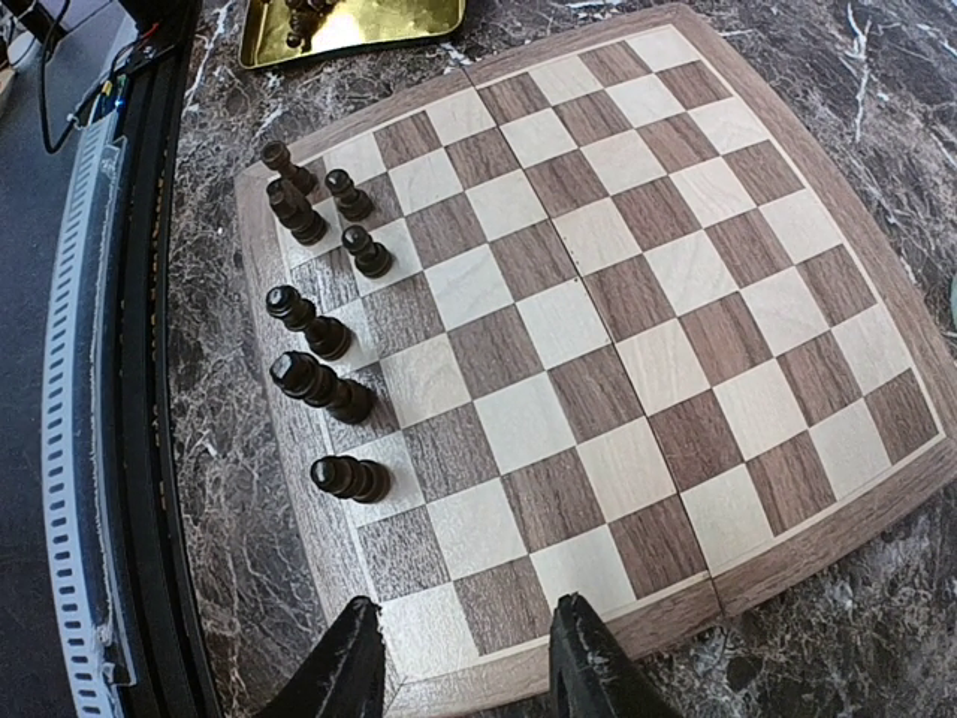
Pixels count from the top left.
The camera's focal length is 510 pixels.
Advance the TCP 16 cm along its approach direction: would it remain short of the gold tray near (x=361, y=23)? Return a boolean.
true
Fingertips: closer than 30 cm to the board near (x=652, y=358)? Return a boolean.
true
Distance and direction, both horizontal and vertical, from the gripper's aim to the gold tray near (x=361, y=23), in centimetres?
left: 7.9, up: 17.5
